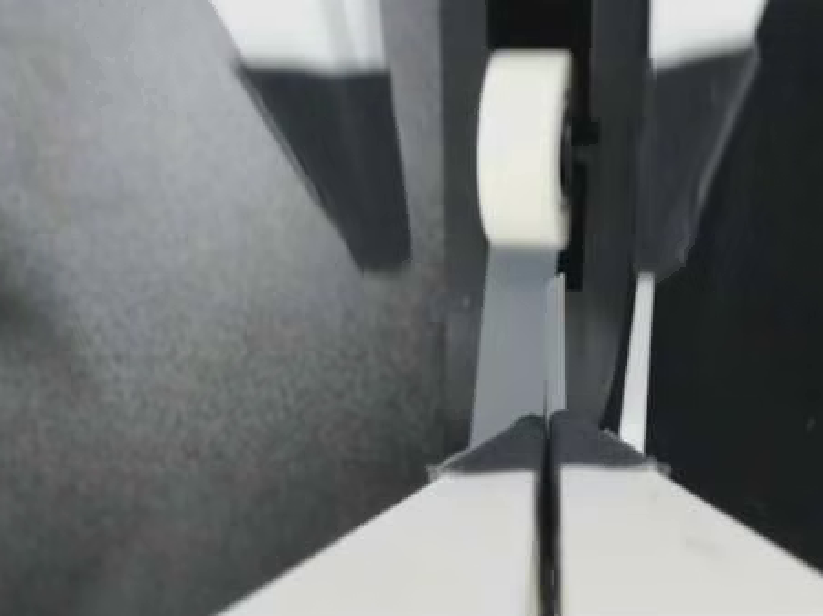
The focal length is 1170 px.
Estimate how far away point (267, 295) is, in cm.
37.6
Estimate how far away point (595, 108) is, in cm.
30.1
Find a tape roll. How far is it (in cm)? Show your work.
Pixel: (525, 83)
Edge pixels: (521, 245), (526, 49)
Size in the image = √((526 - 521)² + (245 - 49)²) = 196 px
Physical size ≈ 4.9 cm
Depth = focal length · physical size / size in the image = 1170 · 4.9 / 196 = 29.2 cm
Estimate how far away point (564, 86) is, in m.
0.29
